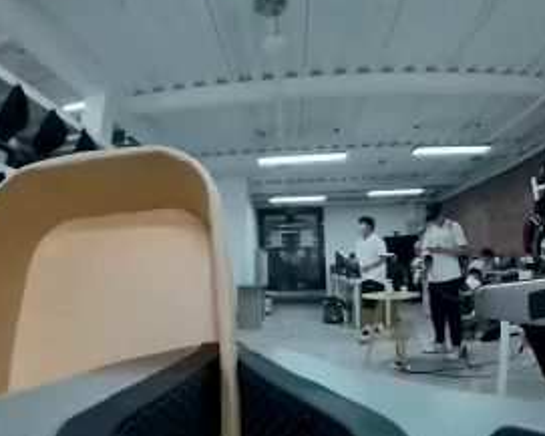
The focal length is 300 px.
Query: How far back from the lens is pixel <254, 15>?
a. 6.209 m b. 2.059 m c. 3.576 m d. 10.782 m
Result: b
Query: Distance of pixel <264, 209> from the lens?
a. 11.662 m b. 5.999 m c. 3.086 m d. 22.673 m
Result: b
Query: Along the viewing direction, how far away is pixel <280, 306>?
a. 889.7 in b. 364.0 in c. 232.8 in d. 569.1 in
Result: c
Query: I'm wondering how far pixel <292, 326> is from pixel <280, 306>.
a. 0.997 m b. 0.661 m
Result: a
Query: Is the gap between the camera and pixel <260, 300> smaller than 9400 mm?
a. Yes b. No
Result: a
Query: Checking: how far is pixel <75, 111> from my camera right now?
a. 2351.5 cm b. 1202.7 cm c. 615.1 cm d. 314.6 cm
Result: d
